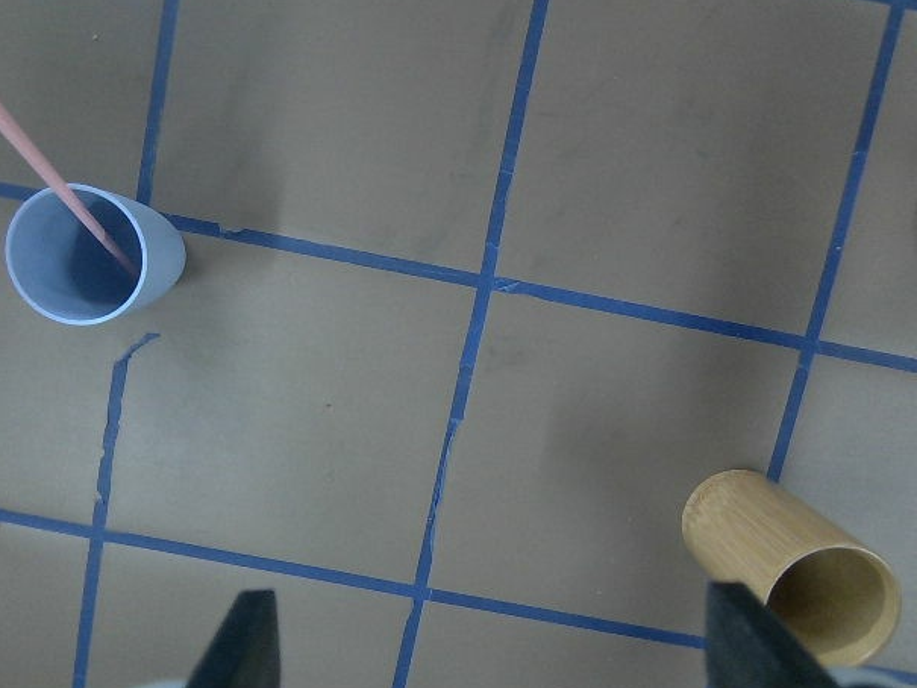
Lateral shift needed to align the end effector with the cup at column 62, row 273?
Answer:
Left by 9.6 inches.
Please say distance from gripper finger tip until the cylinder at column 751, row 534.
Answer:
13.1 inches.
From the tips of the fingers, how far forward along the approach axis is the cup at column 62, row 273?
Answer:
11.3 inches.
Report the cup at column 62, row 273's offset above or below the gripper's aim line in the gripper frame.
Answer:
Up by 2.8 inches.
